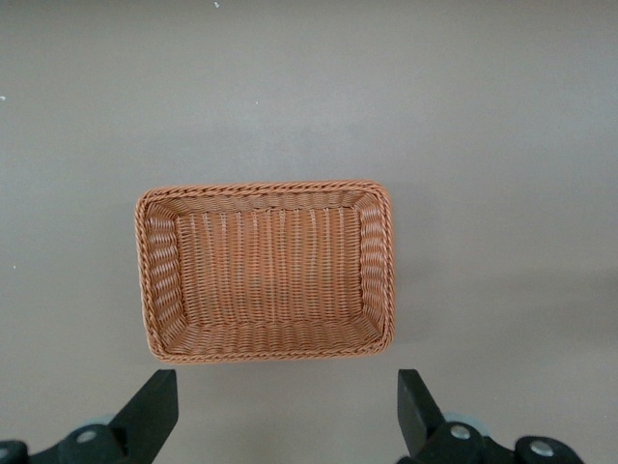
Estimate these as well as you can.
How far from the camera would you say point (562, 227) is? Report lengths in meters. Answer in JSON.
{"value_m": 0.577}

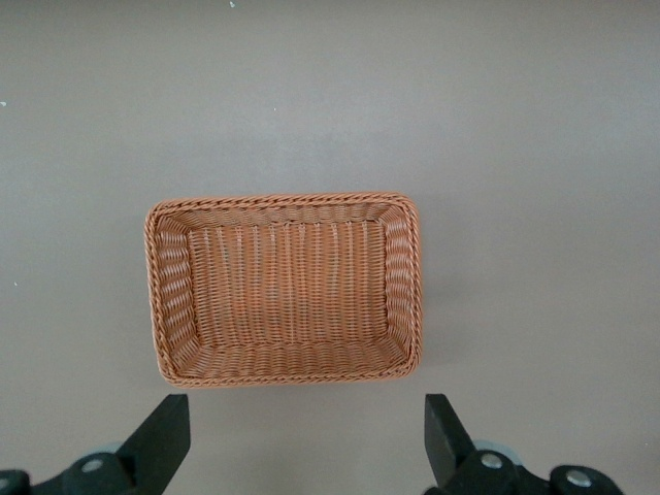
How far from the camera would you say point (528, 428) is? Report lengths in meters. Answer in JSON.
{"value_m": 0.604}

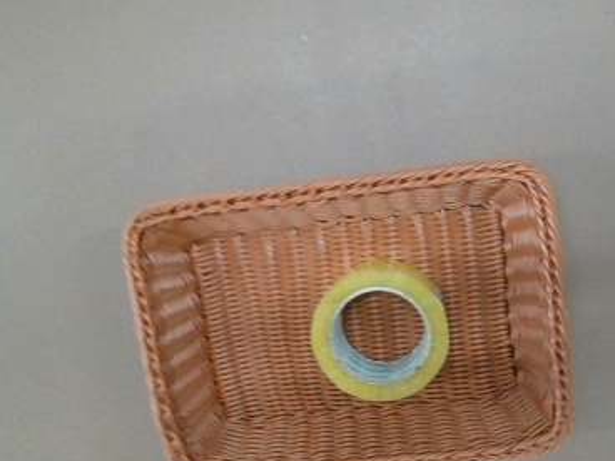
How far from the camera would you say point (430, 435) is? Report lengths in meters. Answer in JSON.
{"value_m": 0.537}

